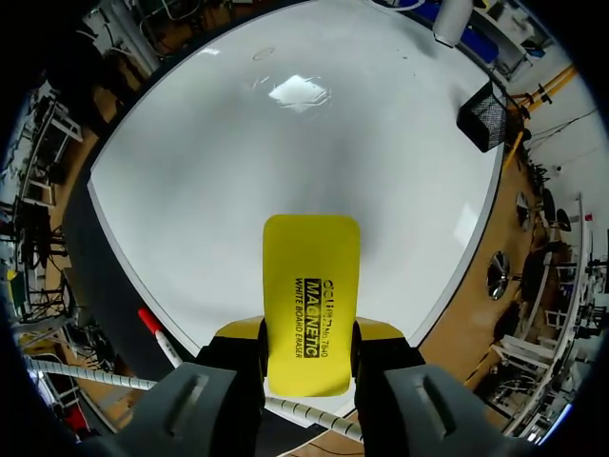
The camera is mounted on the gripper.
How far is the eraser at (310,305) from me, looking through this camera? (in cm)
8.7 centimeters
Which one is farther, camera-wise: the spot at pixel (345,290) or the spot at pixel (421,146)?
The spot at pixel (421,146)
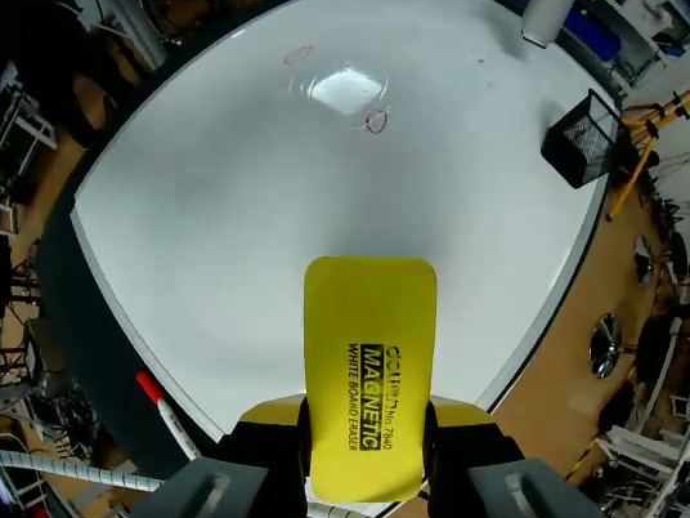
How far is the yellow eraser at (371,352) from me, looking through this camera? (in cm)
8.6 centimeters
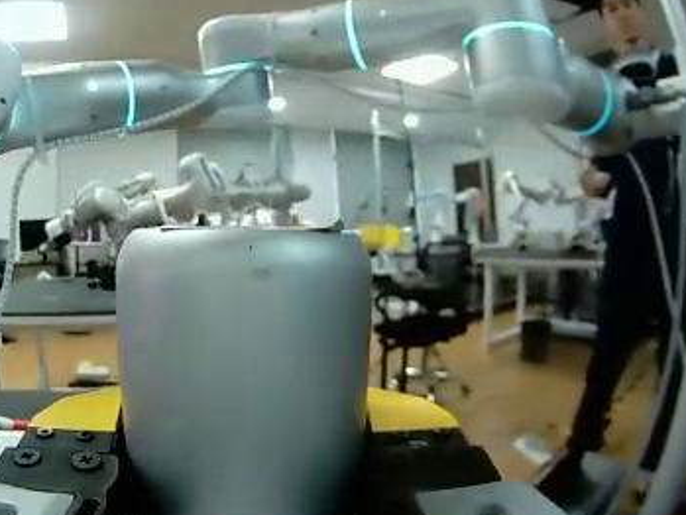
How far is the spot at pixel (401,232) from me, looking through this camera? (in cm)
496.2 centimeters
